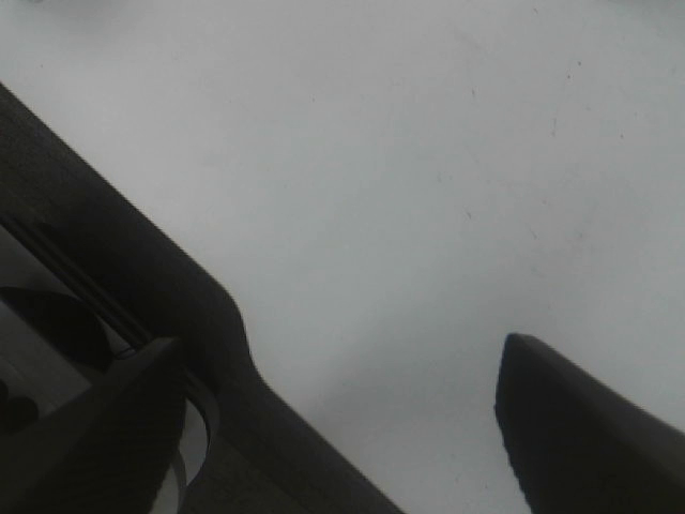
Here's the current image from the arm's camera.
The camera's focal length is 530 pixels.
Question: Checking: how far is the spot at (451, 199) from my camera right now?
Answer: The camera is 34.1 cm from the spot at (451, 199).

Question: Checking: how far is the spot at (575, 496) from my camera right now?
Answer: The camera is 8.9 cm from the spot at (575, 496).

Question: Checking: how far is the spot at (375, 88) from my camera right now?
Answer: The camera is 34.6 cm from the spot at (375, 88).

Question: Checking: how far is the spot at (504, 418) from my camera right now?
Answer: The camera is 11.9 cm from the spot at (504, 418).

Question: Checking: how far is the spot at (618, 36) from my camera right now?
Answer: The camera is 36.9 cm from the spot at (618, 36).

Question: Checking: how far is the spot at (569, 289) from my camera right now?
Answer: The camera is 34.2 cm from the spot at (569, 289).

